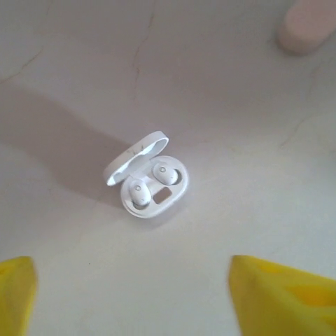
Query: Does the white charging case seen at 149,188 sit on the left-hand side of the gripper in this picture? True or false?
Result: False
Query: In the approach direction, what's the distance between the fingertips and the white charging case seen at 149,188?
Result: About 12.8 cm
